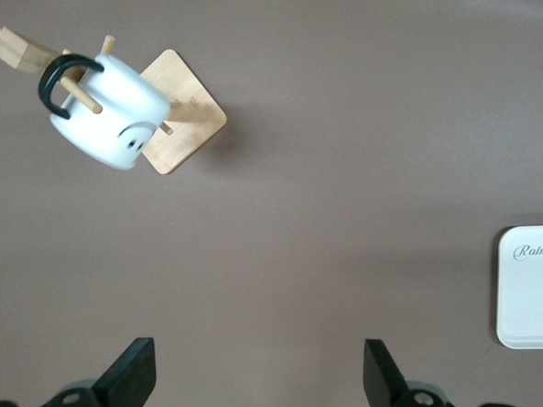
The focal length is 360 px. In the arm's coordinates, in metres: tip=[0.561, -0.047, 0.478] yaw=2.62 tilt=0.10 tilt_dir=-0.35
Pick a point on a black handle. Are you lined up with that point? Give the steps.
Black handle: at (62, 63)
Going straight down, the gripper lands at: (302, 230)
Gap right in the image: about -0.200 m
Gap up in the image: about 0.192 m
Image right, in the arm's axes = (cos(yaw), sin(yaw)) = (cos(2.62), sin(2.62)) = (-0.867, 0.498)
Image up, in the arm's axes = (-sin(yaw), cos(yaw)) = (-0.498, -0.867)
Move = gap right * image right + gap up * image up = -0.200 * (-0.867, 0.498) + 0.192 * (-0.498, -0.867) = (0.078, -0.266) m
New position = tip + move = (0.561, -0.047) + (0.078, -0.266) = (0.639, -0.313) m
Distance to move = sqrt(0.078^2 + (-0.266)^2) = 0.277 m
Lined up (within 0.02 m)? 0.277 >= 0.02, so no
